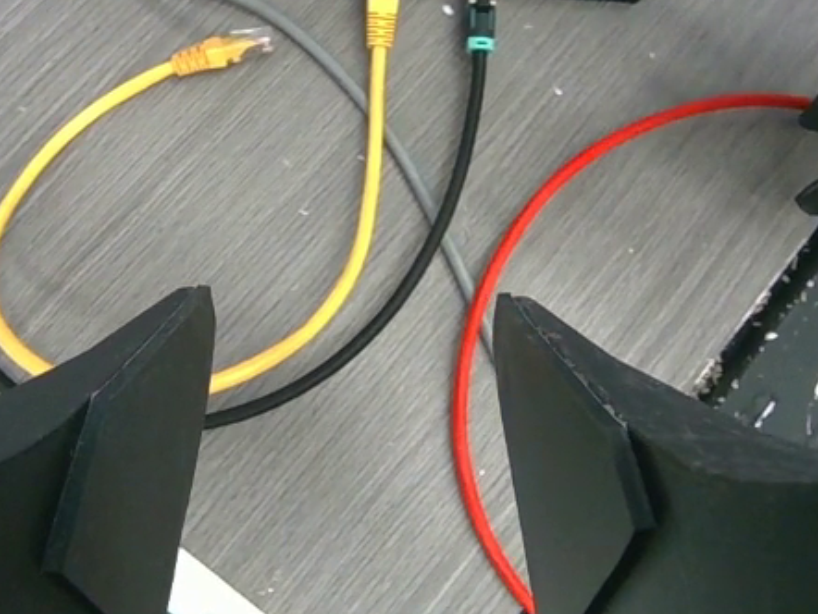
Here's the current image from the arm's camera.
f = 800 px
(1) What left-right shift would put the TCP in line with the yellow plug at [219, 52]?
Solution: 6 centimetres to the left
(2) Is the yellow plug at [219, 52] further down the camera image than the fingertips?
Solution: No
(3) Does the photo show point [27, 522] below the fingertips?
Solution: Yes
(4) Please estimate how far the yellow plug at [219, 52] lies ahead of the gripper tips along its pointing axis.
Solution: Around 19 centimetres
